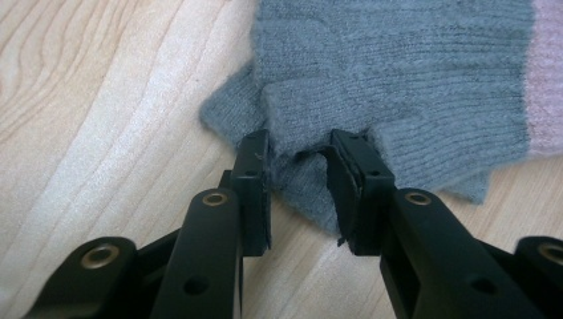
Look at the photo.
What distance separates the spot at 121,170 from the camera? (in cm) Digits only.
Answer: 10.8
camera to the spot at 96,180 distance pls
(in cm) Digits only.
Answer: 10.7
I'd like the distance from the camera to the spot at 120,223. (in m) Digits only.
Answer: 0.105
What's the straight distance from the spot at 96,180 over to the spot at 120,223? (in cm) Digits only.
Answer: 1.9
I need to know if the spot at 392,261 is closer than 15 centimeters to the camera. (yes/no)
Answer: Yes.
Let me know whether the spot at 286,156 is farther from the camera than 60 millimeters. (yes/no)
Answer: Yes.
